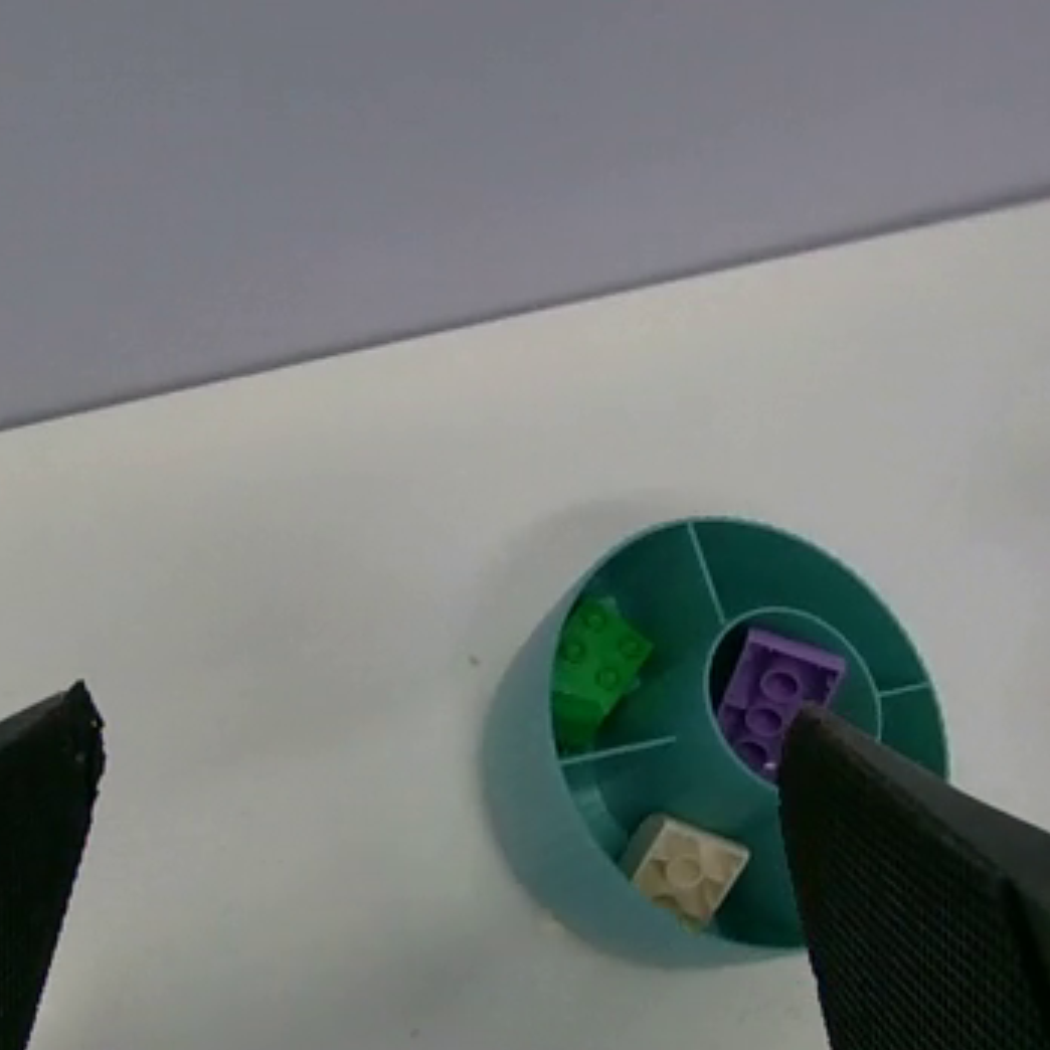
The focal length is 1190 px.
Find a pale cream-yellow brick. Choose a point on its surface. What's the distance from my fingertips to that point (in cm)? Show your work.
Where the fingertips would meet: at (431, 718), depth ~ 14.9 cm
Pale cream-yellow brick: at (686, 873), depth ~ 39.1 cm
Ahead = object depth - fingertip depth = 39.1 - 14.9 = 24.2 cm
Right of the fingertips ~ 7.5 cm
Down from the fingertips ~ 8.0 cm
Distance = sqrt(ahead**2 + right**2 + down**2) = sqrt(24.2**2 + 7.5**2 + 8.0**2) = 26.6 cm
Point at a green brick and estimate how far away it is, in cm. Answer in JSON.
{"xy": [598, 668], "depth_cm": 42.7}
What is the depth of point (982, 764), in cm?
52.0
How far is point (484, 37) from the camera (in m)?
0.363
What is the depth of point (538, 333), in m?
0.538
